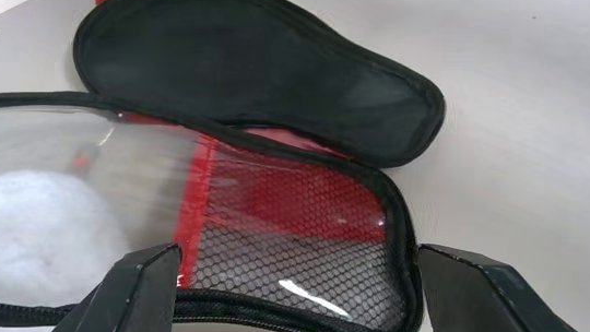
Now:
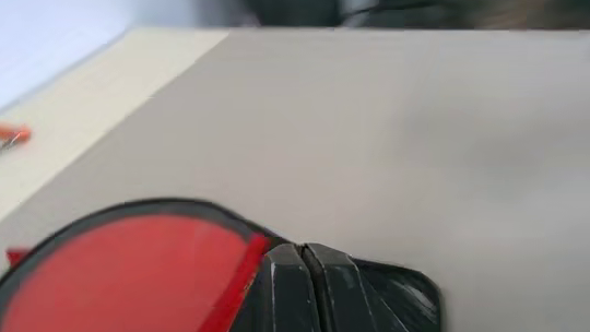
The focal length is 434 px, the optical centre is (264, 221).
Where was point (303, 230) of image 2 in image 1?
[346, 35]
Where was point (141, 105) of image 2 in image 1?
out of view
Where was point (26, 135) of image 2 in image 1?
out of view
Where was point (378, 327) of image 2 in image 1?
on the gripper
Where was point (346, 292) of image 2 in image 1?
on the gripper
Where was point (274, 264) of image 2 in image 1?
on the gripper
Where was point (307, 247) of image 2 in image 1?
on the gripper
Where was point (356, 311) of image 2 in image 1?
on the gripper
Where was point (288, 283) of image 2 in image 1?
on the gripper
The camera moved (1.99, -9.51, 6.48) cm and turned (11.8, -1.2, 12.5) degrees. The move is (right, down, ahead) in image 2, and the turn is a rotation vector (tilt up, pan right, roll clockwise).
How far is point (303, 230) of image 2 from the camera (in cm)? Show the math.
In image 1: (346, 35)
Lens distortion: small
With the camera's turn undone = (346, 35) rotated by (-11.8, 1.2, -12.5) degrees = (319, 119)
Parallax in y = 119 - 230 = -111 px
Pixels from centre = 119 - 221 = -102 px
Depth = (focal length * move down - pixels from centre * move ahead) / parallax = (434 * (-9.51) - (-102) * 6.48) / (-111) = (-4127.34 - (-660.96)) / (-111) = -3466.38 / (-111) = 31.2 cm
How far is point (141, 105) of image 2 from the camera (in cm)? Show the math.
In image 1: out of view, so can't triangulate
Depth by eye ≈ 51.7 cm
